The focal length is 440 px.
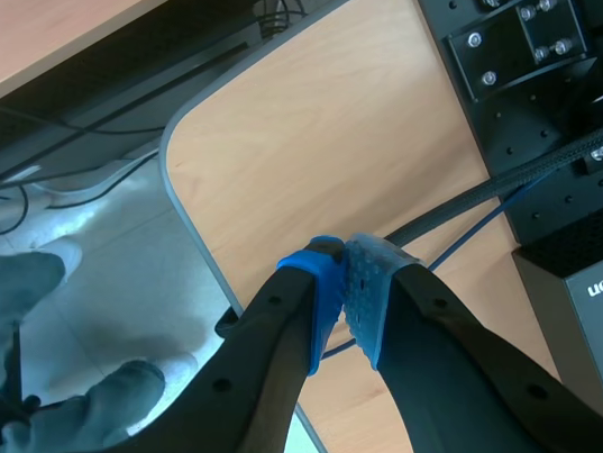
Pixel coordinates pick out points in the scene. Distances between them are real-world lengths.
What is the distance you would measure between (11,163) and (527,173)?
0.61 meters

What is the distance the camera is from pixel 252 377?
71 millimetres

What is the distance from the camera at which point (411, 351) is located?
95mm

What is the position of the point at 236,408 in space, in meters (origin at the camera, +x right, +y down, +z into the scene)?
(-0.010, 0.027, 0.064)

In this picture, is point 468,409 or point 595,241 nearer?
point 468,409

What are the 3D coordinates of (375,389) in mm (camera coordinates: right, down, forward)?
(68, 150, 401)

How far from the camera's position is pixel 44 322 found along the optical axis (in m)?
1.15

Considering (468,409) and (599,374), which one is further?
(599,374)

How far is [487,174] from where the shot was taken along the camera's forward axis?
368 millimetres

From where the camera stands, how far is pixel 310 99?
0.35 meters

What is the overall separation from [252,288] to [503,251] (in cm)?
22.1

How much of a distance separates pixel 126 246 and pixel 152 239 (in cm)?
6.9

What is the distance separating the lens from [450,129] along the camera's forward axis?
360 millimetres

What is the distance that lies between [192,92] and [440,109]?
40.4cm

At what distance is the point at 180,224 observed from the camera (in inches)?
43.59

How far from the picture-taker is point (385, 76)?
1.149 ft

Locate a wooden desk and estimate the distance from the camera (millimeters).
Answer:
(312,163), 362 millimeters

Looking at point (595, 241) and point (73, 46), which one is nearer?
point (595, 241)
